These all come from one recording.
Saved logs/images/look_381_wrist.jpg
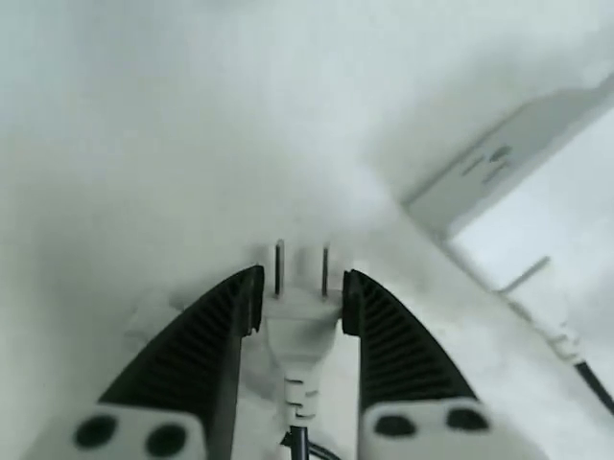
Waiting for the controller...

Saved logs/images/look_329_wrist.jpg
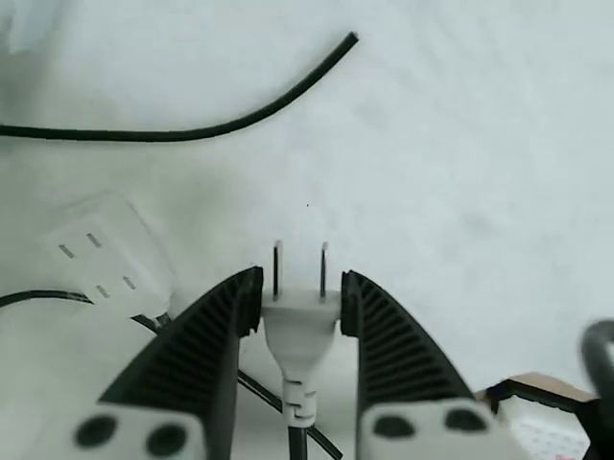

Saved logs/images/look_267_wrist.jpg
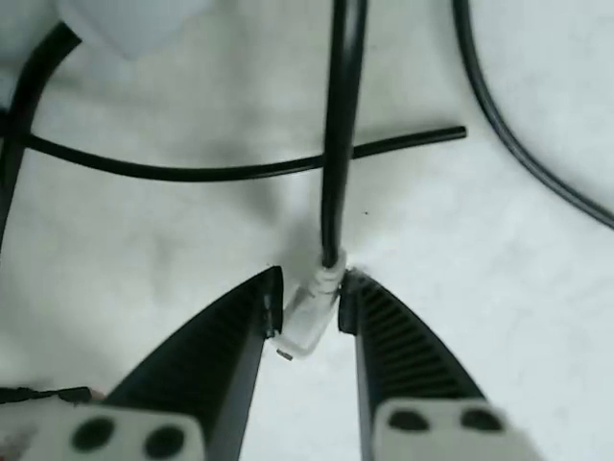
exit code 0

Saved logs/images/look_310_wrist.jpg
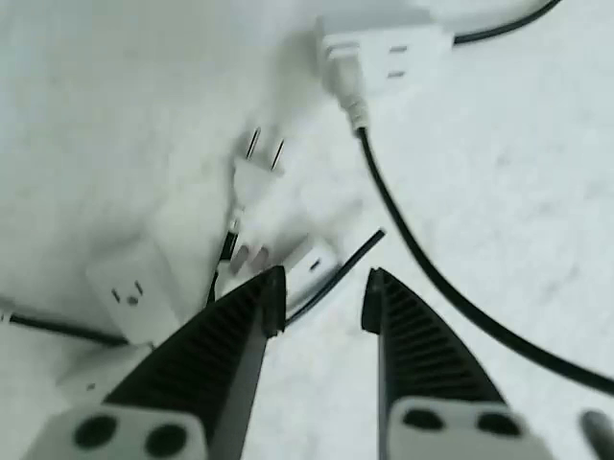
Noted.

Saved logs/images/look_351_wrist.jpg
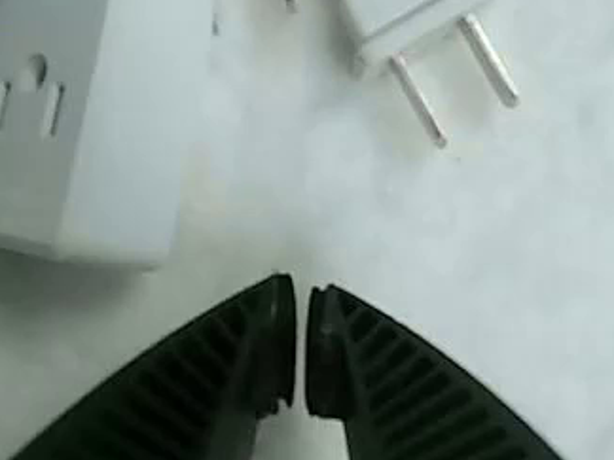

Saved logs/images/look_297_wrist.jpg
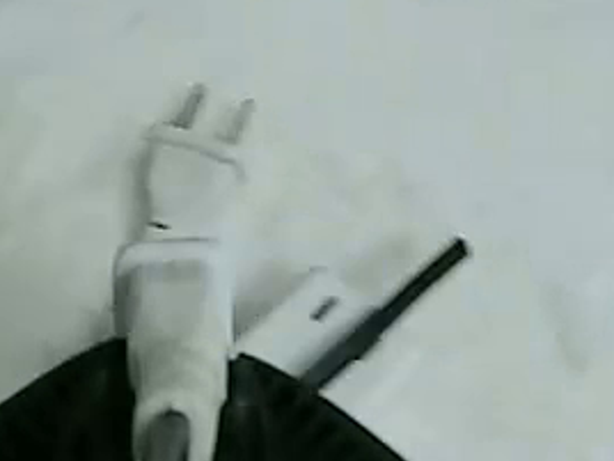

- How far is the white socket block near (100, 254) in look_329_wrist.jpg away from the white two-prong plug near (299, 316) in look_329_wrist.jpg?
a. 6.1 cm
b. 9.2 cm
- b. 9.2 cm
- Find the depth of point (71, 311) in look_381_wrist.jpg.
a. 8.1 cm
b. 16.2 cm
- b. 16.2 cm
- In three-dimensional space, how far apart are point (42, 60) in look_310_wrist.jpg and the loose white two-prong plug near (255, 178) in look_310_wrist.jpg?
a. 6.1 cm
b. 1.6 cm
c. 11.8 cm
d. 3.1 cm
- c. 11.8 cm
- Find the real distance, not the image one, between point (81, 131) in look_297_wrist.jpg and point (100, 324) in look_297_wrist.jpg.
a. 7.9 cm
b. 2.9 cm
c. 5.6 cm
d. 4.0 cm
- c. 5.6 cm
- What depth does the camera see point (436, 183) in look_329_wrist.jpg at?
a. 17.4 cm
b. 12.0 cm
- a. 17.4 cm
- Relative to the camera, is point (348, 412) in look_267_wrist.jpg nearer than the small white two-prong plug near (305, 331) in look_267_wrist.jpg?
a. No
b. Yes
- a. No
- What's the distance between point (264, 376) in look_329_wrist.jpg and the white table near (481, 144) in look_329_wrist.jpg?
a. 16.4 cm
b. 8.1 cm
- a. 16.4 cm
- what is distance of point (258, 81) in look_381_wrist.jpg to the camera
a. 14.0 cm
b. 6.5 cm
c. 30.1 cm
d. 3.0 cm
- a. 14.0 cm
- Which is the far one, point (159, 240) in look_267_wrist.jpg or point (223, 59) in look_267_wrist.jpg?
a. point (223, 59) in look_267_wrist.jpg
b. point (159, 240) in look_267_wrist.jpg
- b. point (159, 240) in look_267_wrist.jpg
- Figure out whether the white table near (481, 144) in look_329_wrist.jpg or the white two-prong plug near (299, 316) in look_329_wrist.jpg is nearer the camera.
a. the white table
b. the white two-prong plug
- b. the white two-prong plug
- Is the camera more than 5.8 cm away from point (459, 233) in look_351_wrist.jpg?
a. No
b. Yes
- b. Yes
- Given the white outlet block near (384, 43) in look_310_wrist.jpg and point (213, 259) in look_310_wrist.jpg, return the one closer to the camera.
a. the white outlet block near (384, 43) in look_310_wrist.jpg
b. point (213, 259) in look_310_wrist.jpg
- a. the white outlet block near (384, 43) in look_310_wrist.jpg
